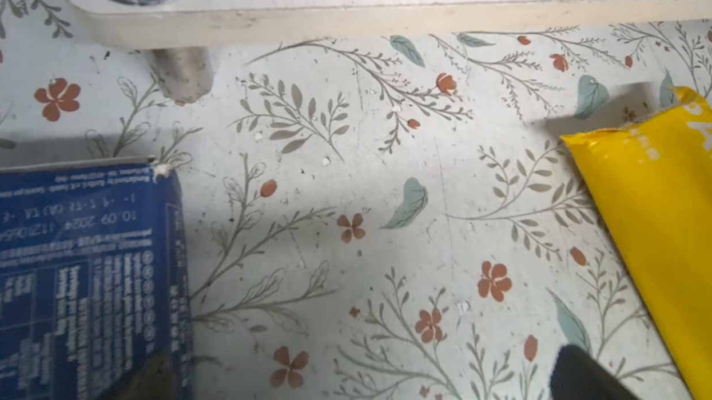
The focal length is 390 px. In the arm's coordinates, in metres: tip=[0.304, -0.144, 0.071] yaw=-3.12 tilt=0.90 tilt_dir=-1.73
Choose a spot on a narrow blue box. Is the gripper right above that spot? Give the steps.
Narrow blue box: pixel (29, 295)
Spot straight below the gripper: (329, 352)
Gap right in the picture ≈ -0.088 m
Gap up in the picture ≈ 0.015 m
Picture right, in the arm's axes = (cos(yaw), sin(yaw)) = (cos(-3.12), sin(-3.12)) = (-1.000, -0.022)
Picture up, in the arm's axes = (-sin(yaw), cos(yaw)) = (0.022, -1.000)
Move = gap right × picture right + gap up × picture up = -0.088 × (-1.000, -0.022) + 0.015 × (0.022, -1.000) = (0.088, -0.013) m
Target = tip + move = (0.304, -0.144) + (0.088, -0.013) = (0.392, -0.157) m
Length of the move = √(0.088² + (-0.013)²) = 0.089 m
Lined up (within 0.02 m)? 0.089 ≥ 0.02, so no
